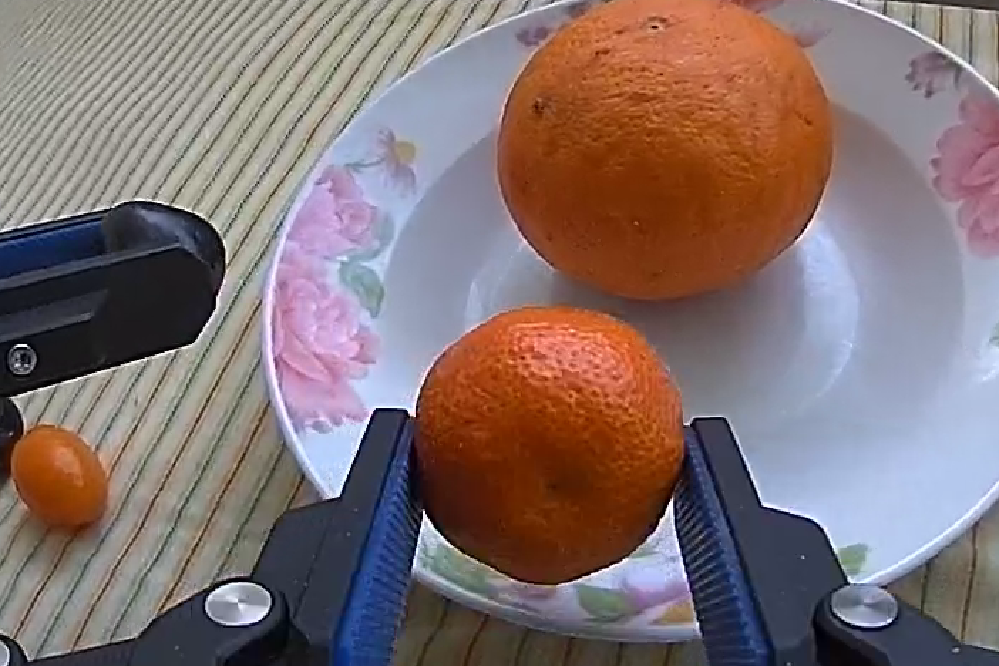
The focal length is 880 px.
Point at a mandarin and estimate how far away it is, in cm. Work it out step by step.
Pixel: (550, 444)
Endpoints: (416, 460), (683, 453)
Size in the image = sqrt((683 - 416)^2 + (460 - 453)^2) = 267 px
True size: about 3.3 cm
Depth = focal length * true size / size in the image = 880 * 3.3 / 267 = 10.9 cm
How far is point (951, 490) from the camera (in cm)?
13.1
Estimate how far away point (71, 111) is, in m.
0.324
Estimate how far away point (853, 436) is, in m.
0.160
